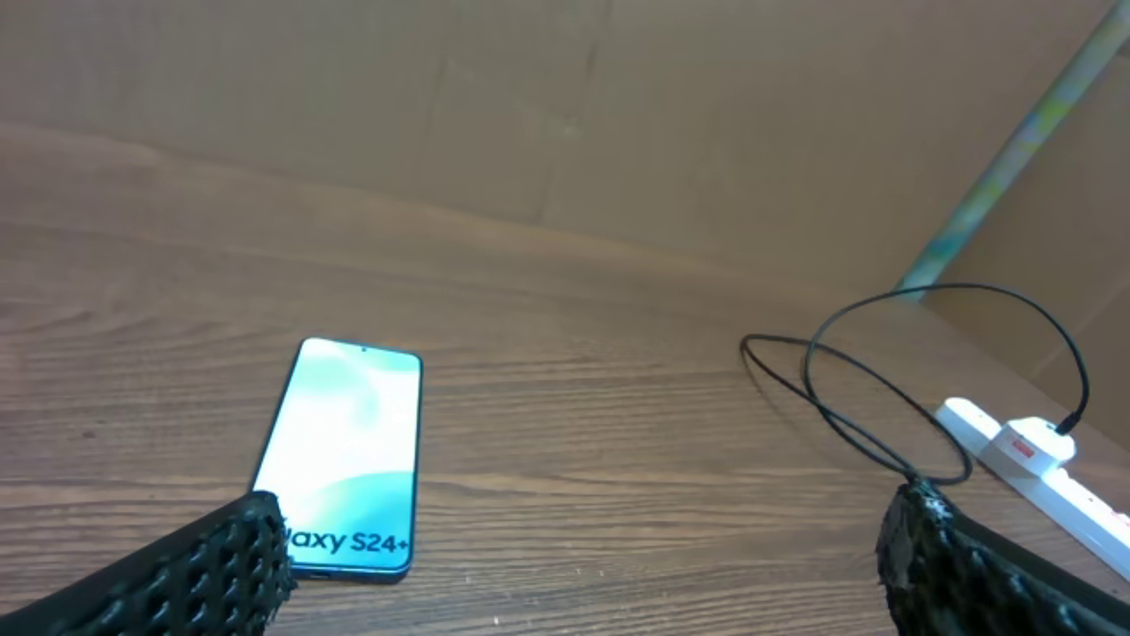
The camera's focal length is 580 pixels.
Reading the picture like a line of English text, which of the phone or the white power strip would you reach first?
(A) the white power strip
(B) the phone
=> (B)
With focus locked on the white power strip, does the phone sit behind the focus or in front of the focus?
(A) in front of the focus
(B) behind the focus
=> (A)
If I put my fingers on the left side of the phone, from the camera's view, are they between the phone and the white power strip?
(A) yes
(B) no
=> (B)
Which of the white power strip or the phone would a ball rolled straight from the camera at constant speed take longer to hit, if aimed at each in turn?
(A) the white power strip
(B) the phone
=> (A)
